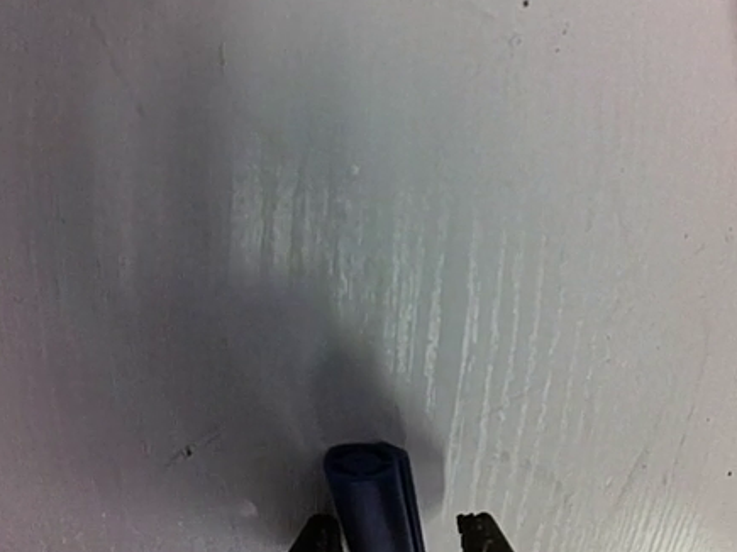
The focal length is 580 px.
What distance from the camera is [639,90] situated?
0.09 m

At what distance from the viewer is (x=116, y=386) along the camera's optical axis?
7.7 cm

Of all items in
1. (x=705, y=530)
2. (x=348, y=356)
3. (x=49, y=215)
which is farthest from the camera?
(x=705, y=530)

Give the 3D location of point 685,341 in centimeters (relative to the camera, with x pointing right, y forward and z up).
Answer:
(7.3, 11.9, -1.6)

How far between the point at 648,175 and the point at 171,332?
0.290 ft

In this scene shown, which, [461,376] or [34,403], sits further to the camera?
[461,376]

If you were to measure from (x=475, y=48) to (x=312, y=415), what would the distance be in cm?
6.2

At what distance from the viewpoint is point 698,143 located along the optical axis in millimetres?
103

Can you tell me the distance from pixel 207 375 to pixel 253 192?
27mm

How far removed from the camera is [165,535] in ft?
0.28

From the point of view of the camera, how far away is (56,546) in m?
0.08

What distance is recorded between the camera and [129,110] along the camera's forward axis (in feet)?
0.22

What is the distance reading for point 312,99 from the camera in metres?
0.07

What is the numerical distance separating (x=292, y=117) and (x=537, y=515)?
9.8cm

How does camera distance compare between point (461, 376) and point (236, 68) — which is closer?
point (236, 68)

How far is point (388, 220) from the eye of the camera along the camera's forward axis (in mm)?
85

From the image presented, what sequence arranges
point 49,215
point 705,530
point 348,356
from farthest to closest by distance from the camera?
1. point 705,530
2. point 348,356
3. point 49,215

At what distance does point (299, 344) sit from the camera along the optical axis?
0.09m

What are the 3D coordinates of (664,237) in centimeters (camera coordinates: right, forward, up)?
(6.0, 10.7, 0.7)

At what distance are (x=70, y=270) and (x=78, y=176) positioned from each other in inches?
0.49

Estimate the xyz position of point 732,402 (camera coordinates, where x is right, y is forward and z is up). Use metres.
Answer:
(0.100, 0.136, -0.037)
